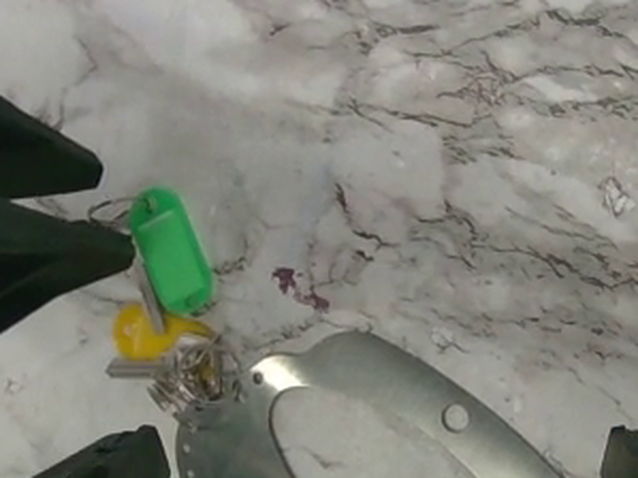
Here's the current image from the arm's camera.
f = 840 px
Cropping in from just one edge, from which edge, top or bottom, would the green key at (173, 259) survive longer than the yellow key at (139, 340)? bottom
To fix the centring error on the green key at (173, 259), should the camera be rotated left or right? left
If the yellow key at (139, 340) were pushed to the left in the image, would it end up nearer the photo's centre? no
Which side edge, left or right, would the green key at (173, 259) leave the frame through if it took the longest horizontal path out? right
